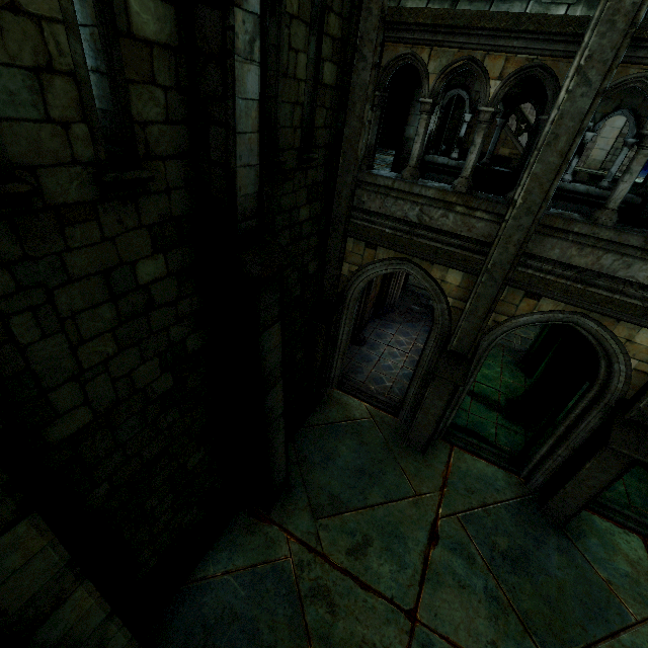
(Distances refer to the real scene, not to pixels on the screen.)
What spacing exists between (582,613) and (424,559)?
9.43ft

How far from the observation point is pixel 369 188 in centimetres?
631

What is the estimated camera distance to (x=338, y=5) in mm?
4680

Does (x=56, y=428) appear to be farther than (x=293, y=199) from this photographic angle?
No

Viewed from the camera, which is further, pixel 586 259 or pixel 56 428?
pixel 586 259

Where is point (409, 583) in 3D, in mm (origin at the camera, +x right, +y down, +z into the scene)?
(1565, 4750, 5926)

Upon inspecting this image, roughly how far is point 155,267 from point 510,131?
20.9 metres

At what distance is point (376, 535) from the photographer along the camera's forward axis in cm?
653

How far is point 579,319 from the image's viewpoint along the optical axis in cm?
582

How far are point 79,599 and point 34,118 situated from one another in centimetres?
404

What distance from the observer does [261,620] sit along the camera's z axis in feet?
17.2

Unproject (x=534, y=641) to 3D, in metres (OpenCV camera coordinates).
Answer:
(3.56, 5.37, 5.48)

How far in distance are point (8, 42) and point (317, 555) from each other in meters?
7.58

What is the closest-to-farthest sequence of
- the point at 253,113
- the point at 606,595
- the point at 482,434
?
the point at 253,113 → the point at 606,595 → the point at 482,434

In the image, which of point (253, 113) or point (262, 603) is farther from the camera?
point (262, 603)

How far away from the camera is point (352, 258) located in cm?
730

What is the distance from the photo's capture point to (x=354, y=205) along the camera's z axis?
670 centimetres

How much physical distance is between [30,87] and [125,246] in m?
1.28

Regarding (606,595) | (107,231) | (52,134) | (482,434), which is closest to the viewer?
(52,134)

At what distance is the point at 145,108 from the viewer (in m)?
2.86

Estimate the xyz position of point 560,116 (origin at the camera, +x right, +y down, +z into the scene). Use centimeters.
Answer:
(329, -289, 452)

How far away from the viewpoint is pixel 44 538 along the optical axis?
2.52 meters

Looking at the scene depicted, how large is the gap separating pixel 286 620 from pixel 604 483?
253 inches
